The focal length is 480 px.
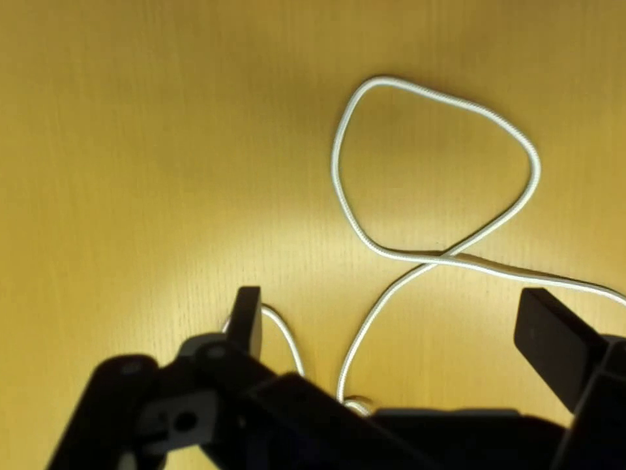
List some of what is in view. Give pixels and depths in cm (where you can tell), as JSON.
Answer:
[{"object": "rope", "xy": [446, 260]}, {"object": "table", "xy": [109, 196], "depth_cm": 39.6}]

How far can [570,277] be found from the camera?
374 millimetres

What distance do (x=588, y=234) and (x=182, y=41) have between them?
1.128 feet

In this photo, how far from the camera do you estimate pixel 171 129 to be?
1.253 feet

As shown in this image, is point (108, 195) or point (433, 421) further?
point (108, 195)

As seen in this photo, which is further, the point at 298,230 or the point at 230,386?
the point at 298,230

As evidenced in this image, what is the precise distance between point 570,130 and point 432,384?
0.733ft

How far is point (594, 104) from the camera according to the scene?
351 mm

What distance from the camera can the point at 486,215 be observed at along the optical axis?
371 millimetres

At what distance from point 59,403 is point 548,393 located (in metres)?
0.428

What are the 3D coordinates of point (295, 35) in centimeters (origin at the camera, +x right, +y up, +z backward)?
(-1.4, 15.0, -36.1)

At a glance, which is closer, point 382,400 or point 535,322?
point 535,322

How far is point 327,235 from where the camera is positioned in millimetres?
385

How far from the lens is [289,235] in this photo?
1.272 feet

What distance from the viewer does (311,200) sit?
15.00 inches

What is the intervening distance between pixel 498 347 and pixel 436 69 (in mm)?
222

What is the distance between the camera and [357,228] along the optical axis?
0.378 meters

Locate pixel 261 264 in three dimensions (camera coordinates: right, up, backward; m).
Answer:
(-0.043, -0.025, -0.394)
